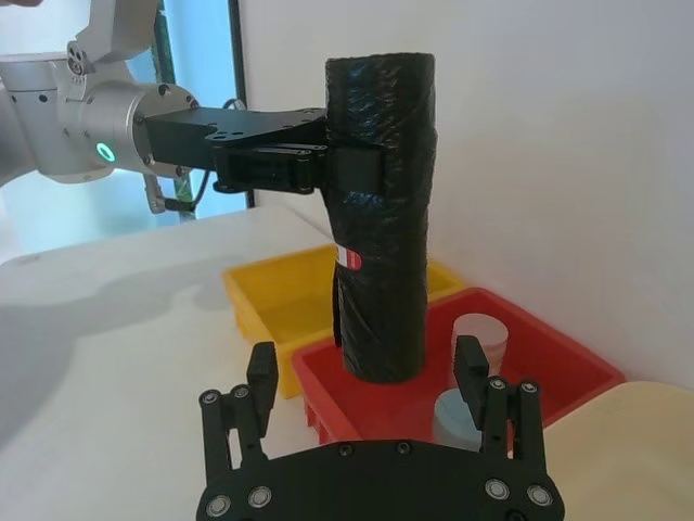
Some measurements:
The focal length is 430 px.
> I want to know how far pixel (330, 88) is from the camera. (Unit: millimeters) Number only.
180
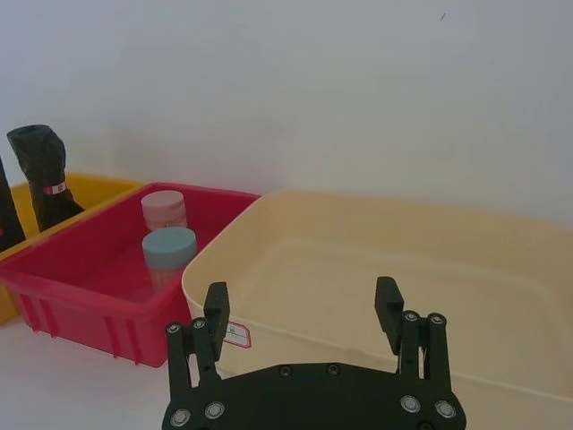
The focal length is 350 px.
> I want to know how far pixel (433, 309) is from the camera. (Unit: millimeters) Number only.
361
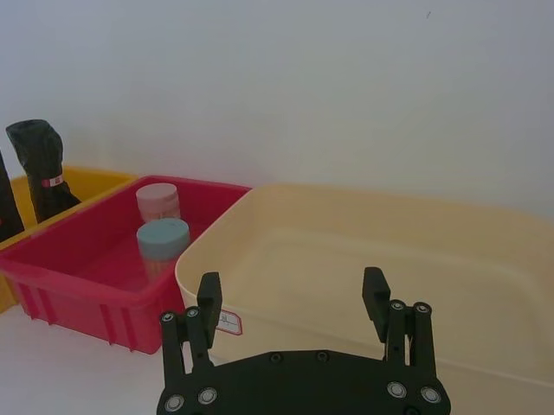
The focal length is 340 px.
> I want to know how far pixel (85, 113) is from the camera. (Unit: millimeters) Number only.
506
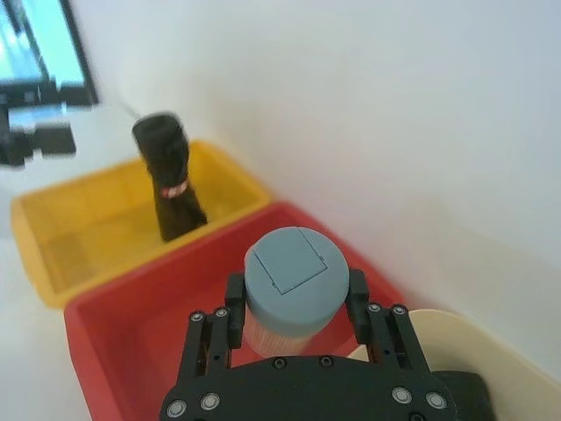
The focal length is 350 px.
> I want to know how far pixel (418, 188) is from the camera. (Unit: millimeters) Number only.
273
